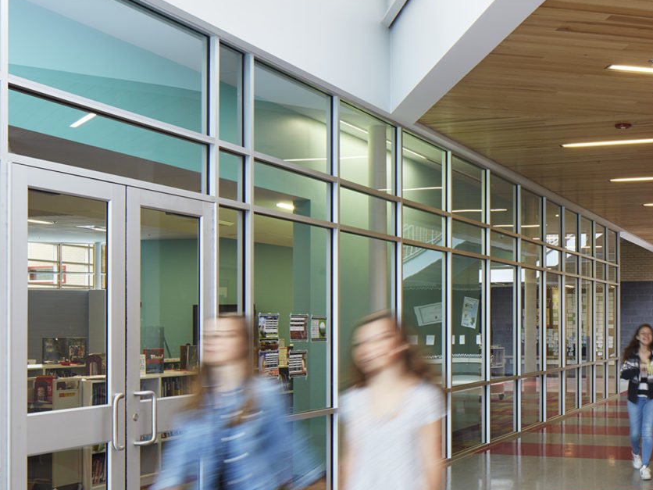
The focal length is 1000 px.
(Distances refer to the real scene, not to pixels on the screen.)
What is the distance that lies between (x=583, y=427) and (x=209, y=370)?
434 inches

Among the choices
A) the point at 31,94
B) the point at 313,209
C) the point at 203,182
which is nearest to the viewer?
the point at 31,94

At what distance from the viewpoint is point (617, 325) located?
20634mm

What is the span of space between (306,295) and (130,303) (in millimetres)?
2257

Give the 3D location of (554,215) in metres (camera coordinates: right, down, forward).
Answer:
(3.65, -0.47, 15.74)

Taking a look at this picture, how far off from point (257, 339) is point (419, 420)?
3858 millimetres

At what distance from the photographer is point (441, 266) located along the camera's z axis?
35.7 ft

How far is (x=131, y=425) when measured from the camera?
5812 millimetres

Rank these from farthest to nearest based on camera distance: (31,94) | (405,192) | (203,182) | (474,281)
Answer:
(474,281) → (405,192) → (203,182) → (31,94)

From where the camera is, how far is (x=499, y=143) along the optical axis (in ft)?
36.3

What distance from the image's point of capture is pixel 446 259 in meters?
11.0

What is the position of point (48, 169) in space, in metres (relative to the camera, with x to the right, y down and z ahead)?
(-1.41, -0.39, 5.27)

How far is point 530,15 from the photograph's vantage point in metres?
6.11

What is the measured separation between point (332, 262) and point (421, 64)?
175 centimetres

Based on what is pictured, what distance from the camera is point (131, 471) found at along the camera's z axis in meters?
5.81

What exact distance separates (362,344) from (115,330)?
2.40 meters

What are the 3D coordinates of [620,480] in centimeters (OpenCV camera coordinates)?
(271, 216, 915)

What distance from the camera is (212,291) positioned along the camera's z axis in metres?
6.50

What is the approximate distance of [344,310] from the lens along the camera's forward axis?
8474 millimetres

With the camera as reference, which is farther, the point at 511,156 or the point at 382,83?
the point at 511,156

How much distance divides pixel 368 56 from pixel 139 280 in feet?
11.8

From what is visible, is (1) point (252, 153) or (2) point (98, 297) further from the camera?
(1) point (252, 153)

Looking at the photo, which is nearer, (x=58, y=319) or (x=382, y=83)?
(x=58, y=319)
